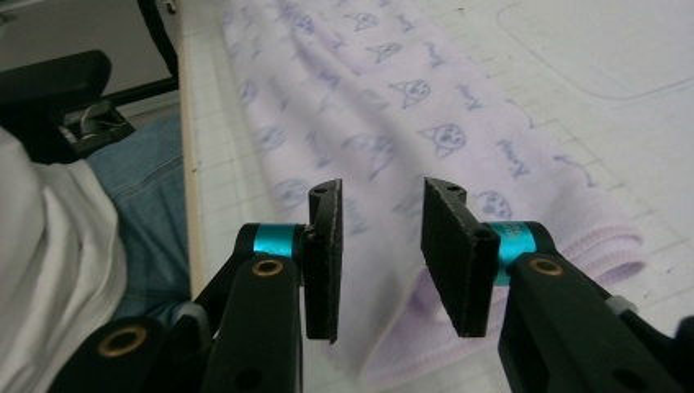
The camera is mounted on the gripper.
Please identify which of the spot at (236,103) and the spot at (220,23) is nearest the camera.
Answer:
spot at (236,103)
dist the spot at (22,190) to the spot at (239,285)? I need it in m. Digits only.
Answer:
0.360
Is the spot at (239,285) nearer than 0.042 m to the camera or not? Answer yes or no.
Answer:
no
